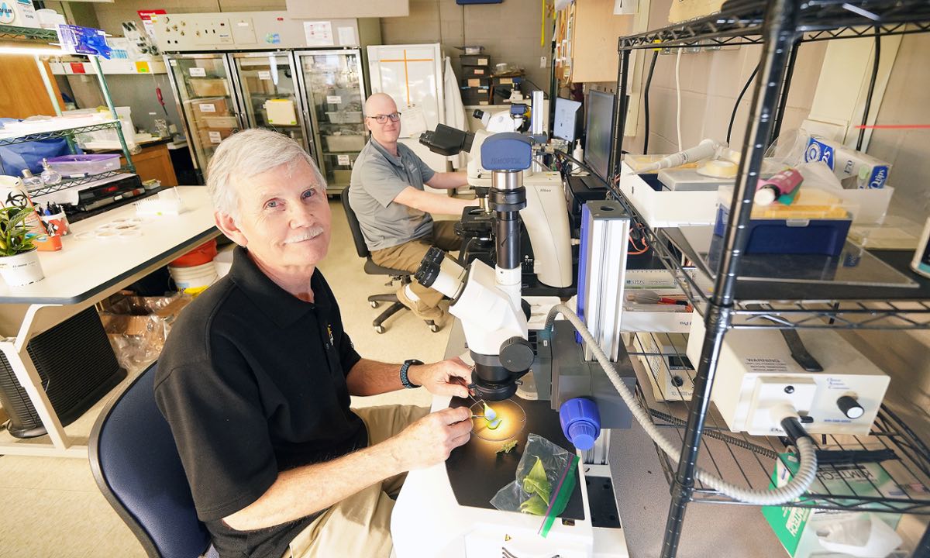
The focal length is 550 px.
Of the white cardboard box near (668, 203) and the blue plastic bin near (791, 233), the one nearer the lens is the blue plastic bin.
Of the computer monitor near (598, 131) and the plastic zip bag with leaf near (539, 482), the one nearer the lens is the plastic zip bag with leaf.
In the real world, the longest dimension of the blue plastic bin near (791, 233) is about 16.8 cm.
